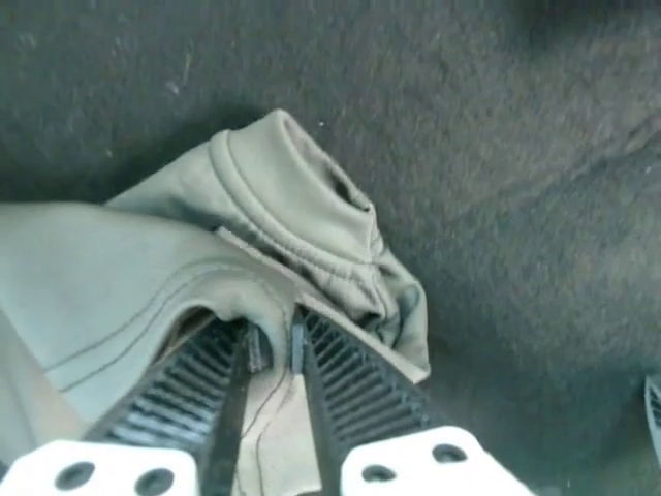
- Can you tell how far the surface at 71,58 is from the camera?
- 20.0 cm
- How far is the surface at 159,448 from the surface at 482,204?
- 15.0 cm
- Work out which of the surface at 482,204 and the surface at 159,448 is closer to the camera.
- The surface at 159,448
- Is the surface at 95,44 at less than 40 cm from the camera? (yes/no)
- Yes
